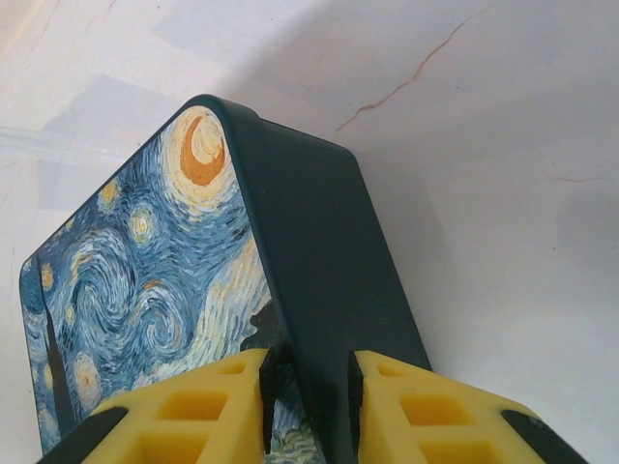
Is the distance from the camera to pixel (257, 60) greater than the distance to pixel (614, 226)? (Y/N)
Y.
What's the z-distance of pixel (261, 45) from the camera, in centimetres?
Roughly 19.4 cm.
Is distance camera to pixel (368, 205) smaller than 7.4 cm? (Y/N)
N.
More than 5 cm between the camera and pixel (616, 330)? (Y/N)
Y.
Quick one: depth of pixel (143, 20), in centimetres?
Roughly 26.1 cm.
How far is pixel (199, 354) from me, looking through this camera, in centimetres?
Roughly 11.0 cm.
